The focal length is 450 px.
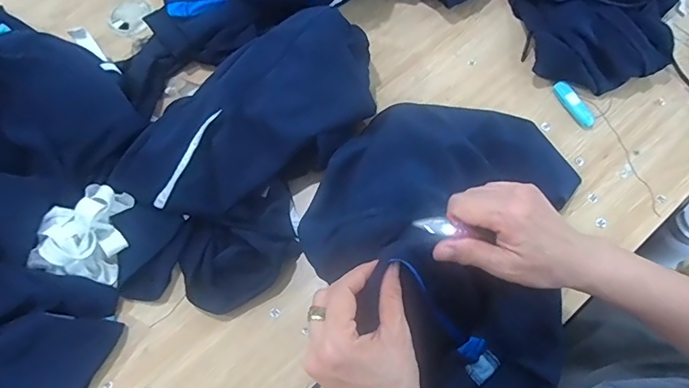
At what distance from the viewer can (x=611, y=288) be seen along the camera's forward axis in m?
0.32

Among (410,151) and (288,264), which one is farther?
(288,264)

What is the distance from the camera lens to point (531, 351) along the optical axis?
1.421 feet

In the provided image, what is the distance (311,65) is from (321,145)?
0.298 ft

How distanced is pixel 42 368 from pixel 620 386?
563 millimetres

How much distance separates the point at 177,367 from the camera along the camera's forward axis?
51.1 centimetres

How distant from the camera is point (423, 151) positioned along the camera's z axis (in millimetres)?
466

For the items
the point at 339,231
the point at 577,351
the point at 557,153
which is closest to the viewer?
the point at 339,231

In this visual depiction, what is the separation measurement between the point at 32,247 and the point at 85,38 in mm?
315

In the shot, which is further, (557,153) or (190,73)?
(190,73)

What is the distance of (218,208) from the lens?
0.53 m

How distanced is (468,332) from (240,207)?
0.28 metres

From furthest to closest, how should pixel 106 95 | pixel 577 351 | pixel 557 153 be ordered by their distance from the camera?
pixel 106 95 > pixel 557 153 > pixel 577 351

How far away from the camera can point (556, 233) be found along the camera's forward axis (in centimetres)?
32.2

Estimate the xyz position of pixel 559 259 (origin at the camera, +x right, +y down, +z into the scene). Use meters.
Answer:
(0.159, 0.048, 0.315)

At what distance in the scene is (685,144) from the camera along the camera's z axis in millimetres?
504

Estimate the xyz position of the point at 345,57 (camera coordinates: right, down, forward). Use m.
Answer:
(0.003, -0.157, 0.533)

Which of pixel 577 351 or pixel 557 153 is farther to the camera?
pixel 557 153

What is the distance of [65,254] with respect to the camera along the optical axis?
52.6 cm

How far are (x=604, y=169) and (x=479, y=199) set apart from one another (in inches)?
11.15

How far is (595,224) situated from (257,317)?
0.40m

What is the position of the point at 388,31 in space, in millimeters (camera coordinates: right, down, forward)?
(64, -223, 630)

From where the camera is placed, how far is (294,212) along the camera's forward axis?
553mm
